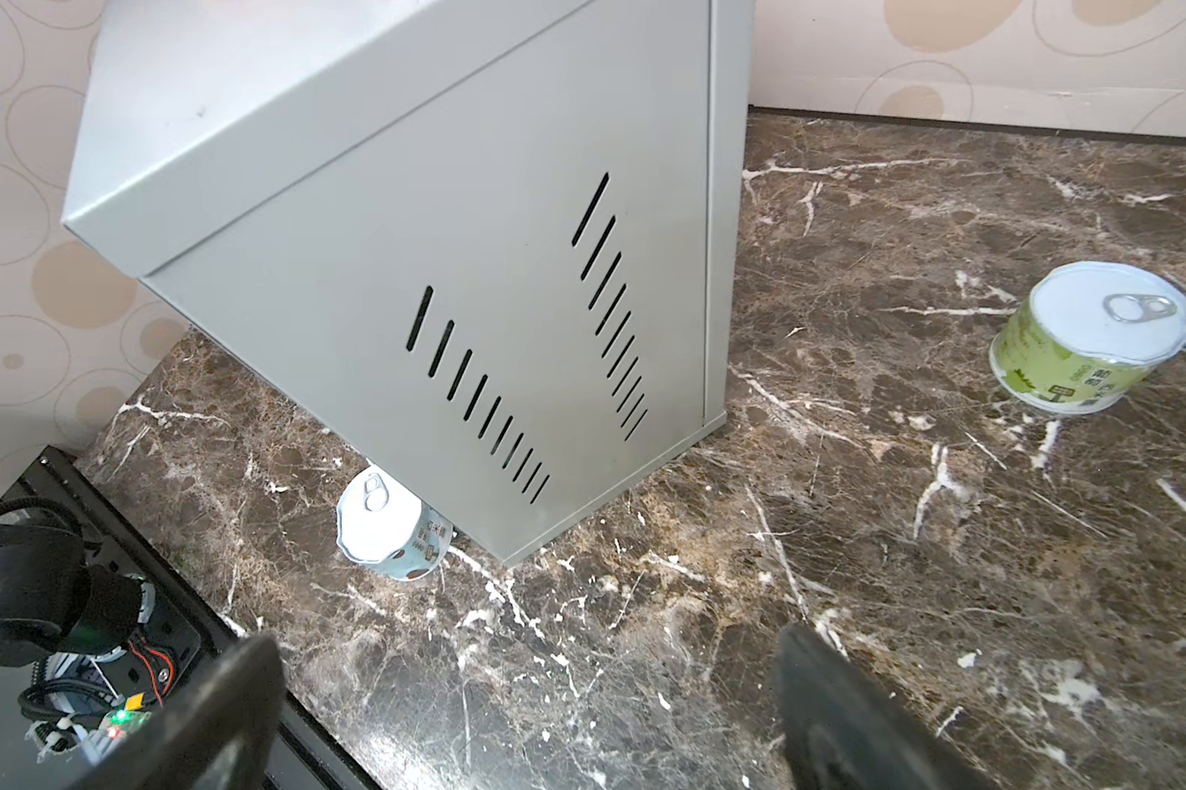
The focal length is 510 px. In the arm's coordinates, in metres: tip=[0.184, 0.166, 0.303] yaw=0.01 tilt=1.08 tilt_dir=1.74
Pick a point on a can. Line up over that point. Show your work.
Can: pixel (395, 538)
Where the gripper would land: (654, 706)
Offset right in the picture ≈ -0.170 m
Offset up in the picture ≈ 0.102 m
Picture right, in the arm's axes = (cos(yaw), sin(yaw)) = (cos(0.01), sin(0.01)) = (1.000, 0.010)
Picture up, in the arm's axes = (-sin(yaw), cos(yaw)) = (-0.010, 1.000)
Move = offset right × picture right + offset up × picture up = -0.170 × (1.000, 0.010) + 0.102 × (-0.010, 1.000) = (-0.171, 0.100) m
Goal = tip + move = (0.184, 0.166) + (-0.171, 0.100) = (0.013, 0.266) m
Distance to move = √((-0.171)² + 0.100²) = 0.198 m
Lined up already (within 0.02 m)? 0.198 ≥ 0.02, so no
